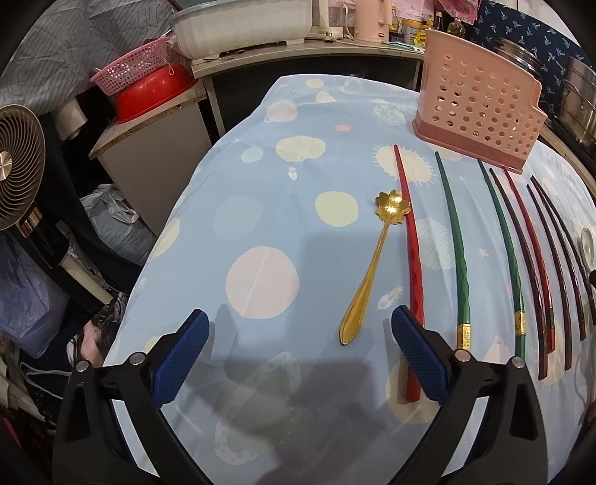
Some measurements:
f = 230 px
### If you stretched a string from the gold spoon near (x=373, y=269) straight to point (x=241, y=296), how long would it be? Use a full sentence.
The real-world distance between the gold spoon near (x=373, y=269) and point (x=241, y=296) is approximately 3.4 in.

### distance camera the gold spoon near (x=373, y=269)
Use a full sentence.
The scene depth at the gold spoon near (x=373, y=269) is 5.7 in.

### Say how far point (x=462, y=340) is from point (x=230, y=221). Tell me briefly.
As the crow flies, point (x=462, y=340) to point (x=230, y=221) is 7.3 in.

